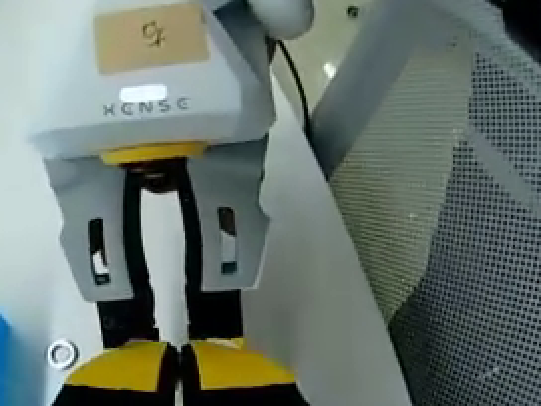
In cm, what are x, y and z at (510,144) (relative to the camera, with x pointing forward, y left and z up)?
(22.7, -15.0, 3.0)

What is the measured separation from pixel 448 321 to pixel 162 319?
0.19 metres

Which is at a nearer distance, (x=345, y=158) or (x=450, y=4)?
(x=450, y=4)

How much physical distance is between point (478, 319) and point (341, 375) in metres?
0.10

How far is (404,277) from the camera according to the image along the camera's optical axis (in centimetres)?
30.6

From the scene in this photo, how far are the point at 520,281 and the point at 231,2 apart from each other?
22.2 centimetres

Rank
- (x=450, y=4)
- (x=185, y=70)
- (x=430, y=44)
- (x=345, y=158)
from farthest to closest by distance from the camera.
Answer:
(x=345, y=158) > (x=430, y=44) > (x=450, y=4) > (x=185, y=70)

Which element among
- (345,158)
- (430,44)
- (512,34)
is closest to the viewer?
(512,34)

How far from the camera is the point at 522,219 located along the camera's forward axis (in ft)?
0.72

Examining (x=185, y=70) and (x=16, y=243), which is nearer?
(x=185, y=70)

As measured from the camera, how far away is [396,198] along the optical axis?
314 mm

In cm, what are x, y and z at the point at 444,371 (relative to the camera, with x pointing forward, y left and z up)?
(25.3, -12.3, -11.4)

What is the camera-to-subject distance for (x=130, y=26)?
3.31 inches

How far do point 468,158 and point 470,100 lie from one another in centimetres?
3.7

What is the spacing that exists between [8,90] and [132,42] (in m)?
0.38

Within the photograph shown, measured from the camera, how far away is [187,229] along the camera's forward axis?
0.545 feet

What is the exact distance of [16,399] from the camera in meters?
0.19

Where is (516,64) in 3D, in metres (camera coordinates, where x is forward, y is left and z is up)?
(0.216, -0.155, 0.076)

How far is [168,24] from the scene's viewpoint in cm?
8.6

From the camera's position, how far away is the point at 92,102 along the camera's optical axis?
8.3cm

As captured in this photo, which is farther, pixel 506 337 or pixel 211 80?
pixel 506 337

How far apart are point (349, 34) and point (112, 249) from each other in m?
2.05

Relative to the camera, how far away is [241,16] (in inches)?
4.18
